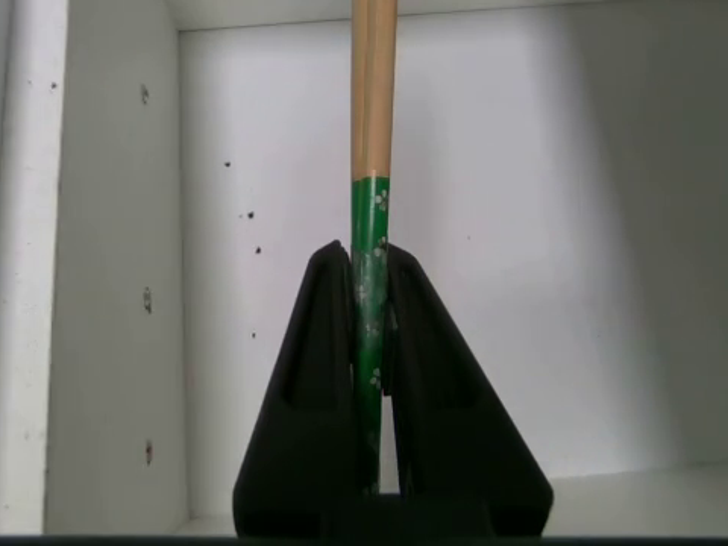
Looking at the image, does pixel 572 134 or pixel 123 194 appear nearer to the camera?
pixel 123 194

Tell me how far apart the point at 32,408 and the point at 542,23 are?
1.113 ft

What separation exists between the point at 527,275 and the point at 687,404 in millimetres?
103

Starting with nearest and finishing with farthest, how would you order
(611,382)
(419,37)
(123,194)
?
(123,194)
(611,382)
(419,37)

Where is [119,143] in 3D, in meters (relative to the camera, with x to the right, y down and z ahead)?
(-0.096, -0.051, 0.184)

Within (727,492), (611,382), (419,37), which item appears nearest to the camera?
(727,492)

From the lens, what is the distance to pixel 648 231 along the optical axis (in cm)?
28.8

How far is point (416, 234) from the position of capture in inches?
11.05

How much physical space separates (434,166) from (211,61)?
6.06 inches

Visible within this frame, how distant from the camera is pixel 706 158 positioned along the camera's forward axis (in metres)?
0.300

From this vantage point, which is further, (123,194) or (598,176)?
(598,176)

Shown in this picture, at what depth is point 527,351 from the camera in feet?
0.878

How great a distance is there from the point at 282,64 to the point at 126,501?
25.4 cm

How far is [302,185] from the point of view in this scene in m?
0.284

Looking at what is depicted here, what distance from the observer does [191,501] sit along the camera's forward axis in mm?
238

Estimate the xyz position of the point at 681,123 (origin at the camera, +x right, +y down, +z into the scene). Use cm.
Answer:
(18.7, -8.9, 30.5)

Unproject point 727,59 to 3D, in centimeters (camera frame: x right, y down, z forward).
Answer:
(22.0, -13.0, 31.5)

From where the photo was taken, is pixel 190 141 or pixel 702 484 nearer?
pixel 702 484

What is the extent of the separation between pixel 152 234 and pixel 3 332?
104 mm

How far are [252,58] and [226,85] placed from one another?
0.97 inches

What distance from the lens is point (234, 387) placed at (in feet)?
0.835

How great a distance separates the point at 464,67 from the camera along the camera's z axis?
0.308m

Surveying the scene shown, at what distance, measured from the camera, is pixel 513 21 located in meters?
0.317
